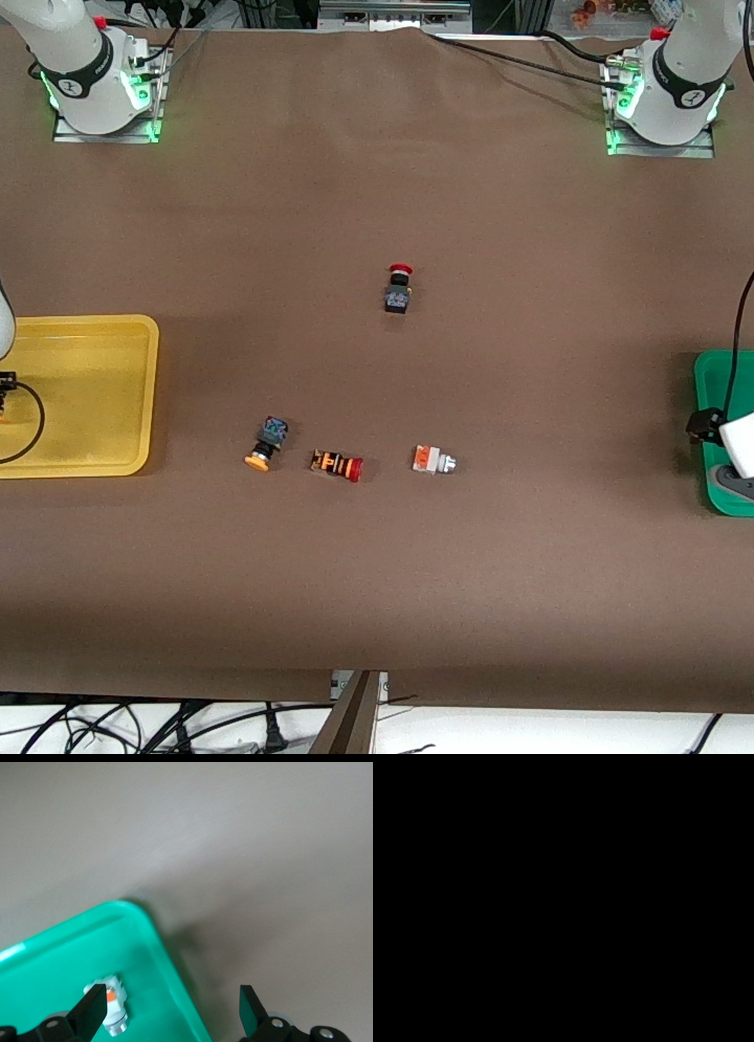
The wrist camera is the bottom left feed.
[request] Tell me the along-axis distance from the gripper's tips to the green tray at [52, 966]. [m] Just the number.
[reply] 0.102
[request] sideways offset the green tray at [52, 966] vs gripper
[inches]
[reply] left: 6.0
